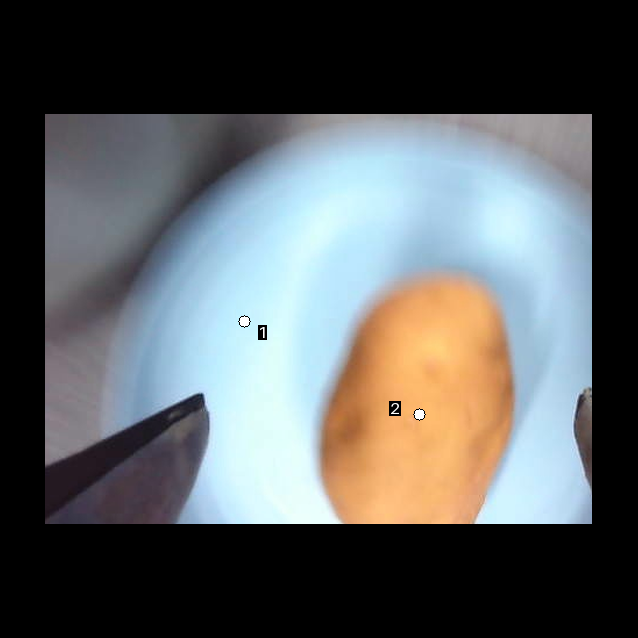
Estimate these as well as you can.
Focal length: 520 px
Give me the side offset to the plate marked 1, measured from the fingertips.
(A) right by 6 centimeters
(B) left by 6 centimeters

(B)

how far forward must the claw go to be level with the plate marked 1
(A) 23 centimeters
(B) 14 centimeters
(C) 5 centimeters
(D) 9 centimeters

(D)

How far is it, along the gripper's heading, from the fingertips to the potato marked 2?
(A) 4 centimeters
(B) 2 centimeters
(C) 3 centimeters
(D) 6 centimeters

(B)

